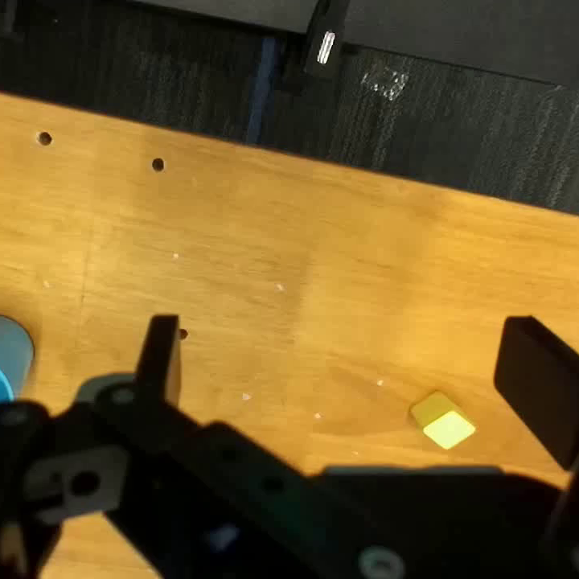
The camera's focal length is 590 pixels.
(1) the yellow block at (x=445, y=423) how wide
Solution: 42 mm.
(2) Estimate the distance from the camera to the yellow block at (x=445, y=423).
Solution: 468 mm.
